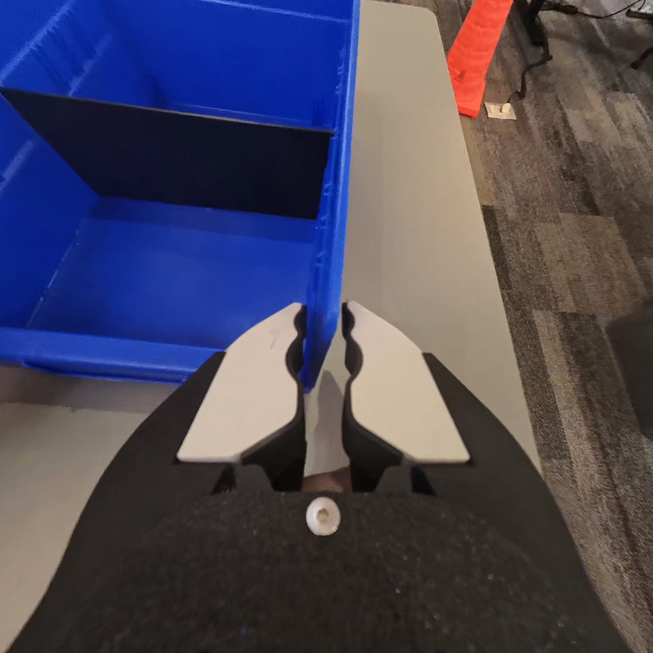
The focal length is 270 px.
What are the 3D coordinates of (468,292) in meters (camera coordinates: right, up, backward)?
(0.116, 0.028, -0.225)

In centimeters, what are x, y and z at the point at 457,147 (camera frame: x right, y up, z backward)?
(14.0, 19.0, -29.2)

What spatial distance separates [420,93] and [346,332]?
35.7cm

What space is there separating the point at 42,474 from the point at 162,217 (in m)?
0.189

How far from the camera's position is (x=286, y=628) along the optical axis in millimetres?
38

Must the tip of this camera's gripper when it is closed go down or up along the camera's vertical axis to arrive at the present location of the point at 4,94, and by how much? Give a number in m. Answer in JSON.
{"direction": "up", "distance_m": 0.126}

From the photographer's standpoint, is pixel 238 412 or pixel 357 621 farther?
pixel 238 412

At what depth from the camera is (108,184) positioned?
216mm

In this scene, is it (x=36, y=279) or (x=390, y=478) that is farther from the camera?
(x=36, y=279)

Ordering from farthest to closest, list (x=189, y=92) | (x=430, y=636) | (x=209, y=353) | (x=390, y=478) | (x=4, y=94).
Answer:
(x=189, y=92) > (x=4, y=94) > (x=209, y=353) > (x=390, y=478) > (x=430, y=636)

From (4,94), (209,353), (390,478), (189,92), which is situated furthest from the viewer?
(189,92)

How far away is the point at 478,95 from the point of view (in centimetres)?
137.5

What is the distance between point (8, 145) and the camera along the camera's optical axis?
0.549ft

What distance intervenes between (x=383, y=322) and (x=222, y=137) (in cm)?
16.0

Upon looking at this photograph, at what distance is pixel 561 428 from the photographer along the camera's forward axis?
865 millimetres

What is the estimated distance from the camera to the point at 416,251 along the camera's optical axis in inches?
9.33

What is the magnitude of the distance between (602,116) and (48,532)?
2.516 meters

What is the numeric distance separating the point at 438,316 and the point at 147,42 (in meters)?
0.343

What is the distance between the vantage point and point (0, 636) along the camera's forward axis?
0.426 ft

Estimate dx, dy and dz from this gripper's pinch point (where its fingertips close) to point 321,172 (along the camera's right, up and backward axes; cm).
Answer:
(-0.3, 9.7, -4.8)

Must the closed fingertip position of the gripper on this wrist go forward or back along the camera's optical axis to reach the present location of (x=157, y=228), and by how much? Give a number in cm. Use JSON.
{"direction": "forward", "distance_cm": 7.7}

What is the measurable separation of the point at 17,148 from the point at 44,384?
14.8cm

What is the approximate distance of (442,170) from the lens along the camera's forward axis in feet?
0.908

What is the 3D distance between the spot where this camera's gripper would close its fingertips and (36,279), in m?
0.204

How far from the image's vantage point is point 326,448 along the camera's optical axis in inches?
6.81

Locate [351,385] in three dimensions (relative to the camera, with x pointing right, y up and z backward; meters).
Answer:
(0.007, -0.017, -0.081)

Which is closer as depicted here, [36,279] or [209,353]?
[209,353]
